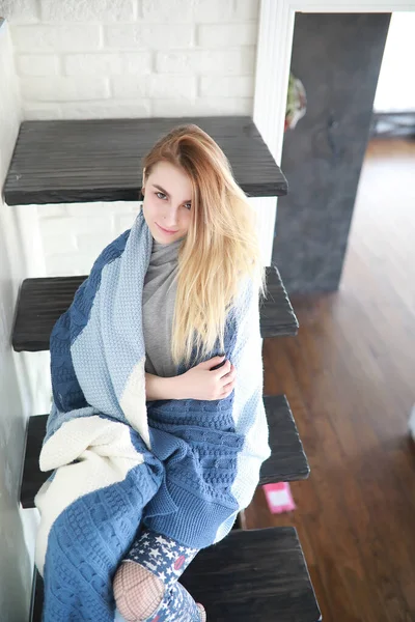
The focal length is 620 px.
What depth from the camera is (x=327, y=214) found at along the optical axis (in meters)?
3.08

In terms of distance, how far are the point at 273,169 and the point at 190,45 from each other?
42 cm

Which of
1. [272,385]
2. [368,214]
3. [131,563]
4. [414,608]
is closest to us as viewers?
[131,563]

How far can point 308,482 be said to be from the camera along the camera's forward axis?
7.43 feet

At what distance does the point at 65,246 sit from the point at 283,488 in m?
1.17

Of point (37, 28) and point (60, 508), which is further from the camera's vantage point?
point (37, 28)

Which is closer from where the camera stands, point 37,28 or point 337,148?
point 37,28

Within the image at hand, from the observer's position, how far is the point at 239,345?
1.22 metres

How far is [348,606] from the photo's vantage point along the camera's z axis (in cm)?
187

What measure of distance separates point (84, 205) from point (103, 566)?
39.1 inches

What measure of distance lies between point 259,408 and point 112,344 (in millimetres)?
353

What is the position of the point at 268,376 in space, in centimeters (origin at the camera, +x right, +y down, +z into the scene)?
(27, 29, 272)

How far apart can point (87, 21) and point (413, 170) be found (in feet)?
12.4

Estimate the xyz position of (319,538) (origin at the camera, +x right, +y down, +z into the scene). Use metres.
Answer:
(0.37, 0.76, 2.07)

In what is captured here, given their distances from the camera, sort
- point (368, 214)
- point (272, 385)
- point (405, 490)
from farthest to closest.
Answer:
point (368, 214)
point (272, 385)
point (405, 490)

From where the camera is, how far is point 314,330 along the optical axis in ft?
9.87

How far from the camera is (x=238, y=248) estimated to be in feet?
3.75

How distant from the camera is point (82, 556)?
1045mm

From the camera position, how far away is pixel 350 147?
287cm

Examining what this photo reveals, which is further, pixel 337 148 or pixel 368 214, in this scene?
pixel 368 214

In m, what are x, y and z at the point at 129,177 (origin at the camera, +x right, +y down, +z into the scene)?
(-0.17, -0.28, 1.32)

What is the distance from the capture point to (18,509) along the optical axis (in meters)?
1.42

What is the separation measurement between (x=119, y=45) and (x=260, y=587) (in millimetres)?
1312
